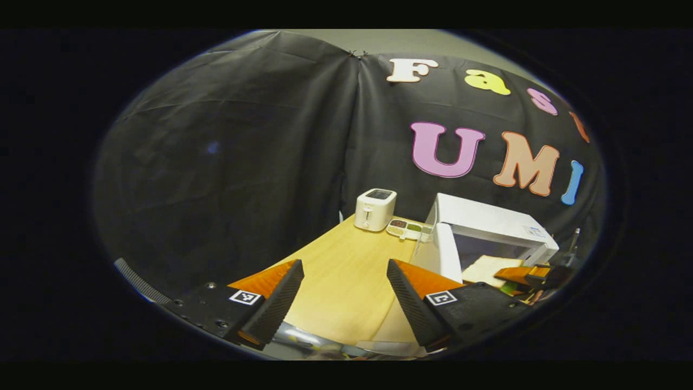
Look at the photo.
Question: The point at (250, 242) — depth? I need it in centimeters. Tell me briefly.
Answer: Roughly 57.7 centimetres from the viewpoint.

Question: Which is closer: the point at (364, 85), the point at (220, 230)? Tell me briefly.
Answer: Closer: the point at (220, 230)

Question: How far off is the point at (229, 200) from whoever took this picture? I need it in centimeters. Tell me briefly.
Answer: 47.7 centimetres from the camera.

Question: Check whether the distance from the camera to the point at (380, 152) exceeds 100 centimetres.
Answer: No

Question: Estimate how far from the lens the point at (376, 168) is. I need it in centimeters. Tell me briefly.
Answer: Maybe 83.8 centimetres.

Question: I want to know how far the point at (407, 283) is from the camera. I need it in centimeters. Answer in a sentence.
Answer: I'd estimate 9.9 centimetres.

Question: Length of the straight line joining the point at (220, 230) and the point at (407, 283)? I need it in centimeters. Tell me briefly.
Answer: About 59.9 centimetres.

